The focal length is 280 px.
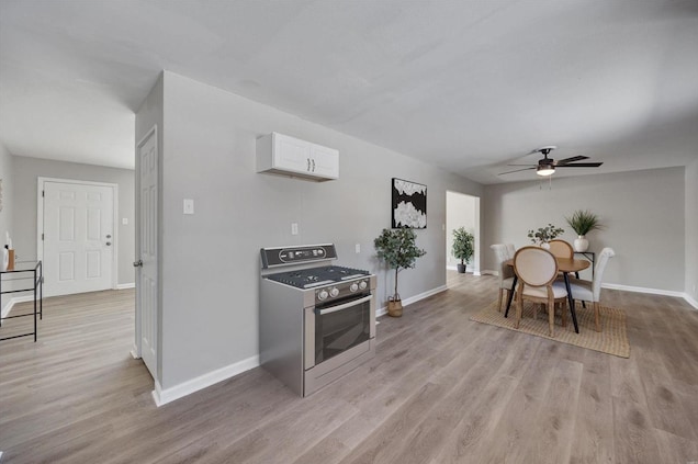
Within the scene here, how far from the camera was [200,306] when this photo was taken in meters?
2.21

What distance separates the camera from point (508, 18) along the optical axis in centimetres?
150

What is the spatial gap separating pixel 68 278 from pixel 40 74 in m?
4.26

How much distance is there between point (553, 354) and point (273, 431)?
8.83 ft

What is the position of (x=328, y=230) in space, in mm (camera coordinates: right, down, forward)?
(-233, -12, 3250)

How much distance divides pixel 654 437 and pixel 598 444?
1.26ft

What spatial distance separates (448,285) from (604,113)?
390 centimetres

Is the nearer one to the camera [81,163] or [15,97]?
[15,97]

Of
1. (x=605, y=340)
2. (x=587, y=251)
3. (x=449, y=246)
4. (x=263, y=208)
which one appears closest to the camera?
(x=263, y=208)

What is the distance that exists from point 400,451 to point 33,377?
2.94m

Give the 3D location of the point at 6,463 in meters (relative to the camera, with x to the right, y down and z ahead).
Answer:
(-1.81, 1.22, 1.48)

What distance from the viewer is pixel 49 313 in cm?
389

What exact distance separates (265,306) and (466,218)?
6774mm

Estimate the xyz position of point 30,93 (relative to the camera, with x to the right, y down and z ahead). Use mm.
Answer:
(-2654, -1151, 2354)

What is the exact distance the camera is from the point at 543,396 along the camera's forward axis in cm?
210

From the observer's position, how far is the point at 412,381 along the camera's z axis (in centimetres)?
232

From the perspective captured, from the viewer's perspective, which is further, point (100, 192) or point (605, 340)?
point (100, 192)

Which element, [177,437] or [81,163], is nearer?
[177,437]

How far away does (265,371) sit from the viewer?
97.2 inches

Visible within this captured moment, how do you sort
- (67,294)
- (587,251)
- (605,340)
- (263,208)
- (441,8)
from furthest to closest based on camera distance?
(587,251) → (67,294) → (605,340) → (263,208) → (441,8)

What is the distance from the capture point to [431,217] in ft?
16.4

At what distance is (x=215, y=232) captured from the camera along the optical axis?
2.30 m

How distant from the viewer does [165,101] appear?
2047mm
